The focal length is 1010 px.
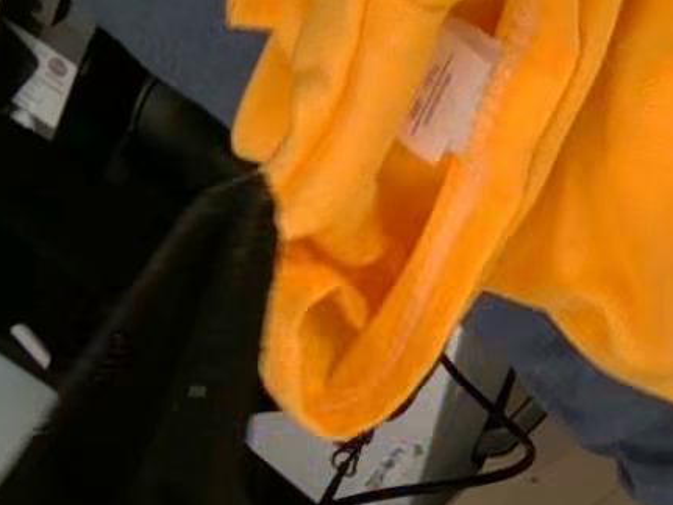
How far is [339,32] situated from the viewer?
0.512 ft

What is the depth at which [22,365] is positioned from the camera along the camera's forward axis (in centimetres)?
40.7

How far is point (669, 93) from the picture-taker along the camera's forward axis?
0.562 ft

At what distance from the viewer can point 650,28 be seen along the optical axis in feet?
0.552

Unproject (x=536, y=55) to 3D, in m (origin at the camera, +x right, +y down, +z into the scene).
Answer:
(0.031, -0.031, 0.153)

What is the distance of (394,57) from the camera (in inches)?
6.18

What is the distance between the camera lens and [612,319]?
20.0 cm

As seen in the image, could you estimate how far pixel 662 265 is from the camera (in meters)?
0.189

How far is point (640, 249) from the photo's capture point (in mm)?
190

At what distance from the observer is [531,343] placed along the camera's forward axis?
27.4 centimetres
